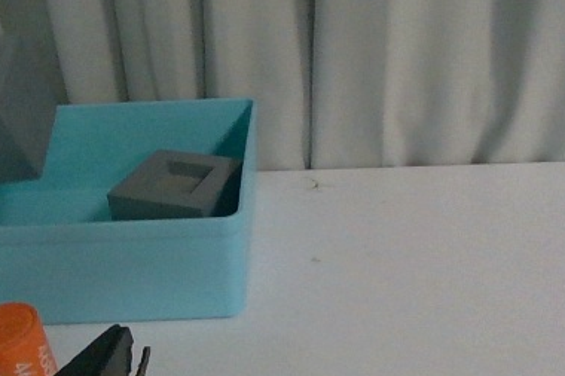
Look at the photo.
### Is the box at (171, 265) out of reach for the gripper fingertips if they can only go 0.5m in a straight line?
no

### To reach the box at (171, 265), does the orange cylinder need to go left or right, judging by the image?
right

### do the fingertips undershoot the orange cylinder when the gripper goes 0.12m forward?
yes

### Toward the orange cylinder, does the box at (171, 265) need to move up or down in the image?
down

